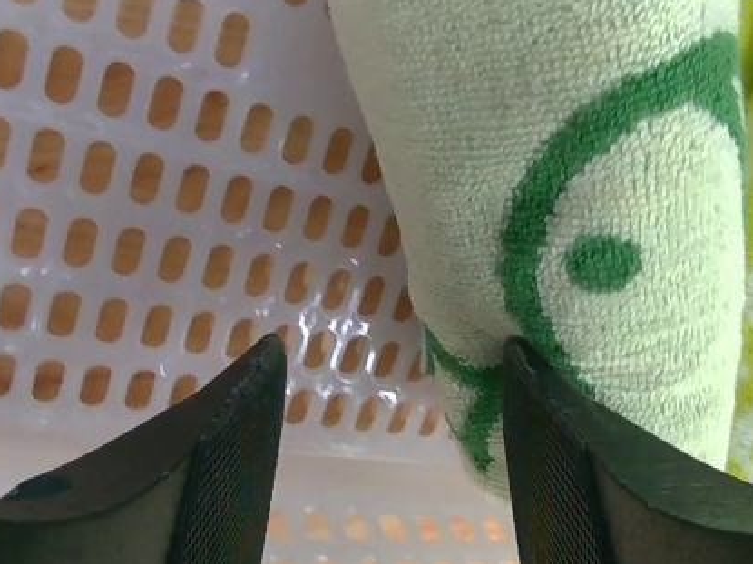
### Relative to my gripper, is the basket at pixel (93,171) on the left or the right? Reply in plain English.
Aligning the TCP with the basket requires a shift to the left.

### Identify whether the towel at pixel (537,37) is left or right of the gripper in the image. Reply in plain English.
Aligning the TCP with the towel at pixel (537,37) requires a shift to the right.

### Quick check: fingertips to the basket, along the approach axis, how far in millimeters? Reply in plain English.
Only counting the approach direction, the basket is forward of the fingertip plane by 23 millimetres.

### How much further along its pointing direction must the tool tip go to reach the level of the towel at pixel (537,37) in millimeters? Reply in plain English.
To be level with the towel at pixel (537,37), the gripper must still advance 9 millimetres.

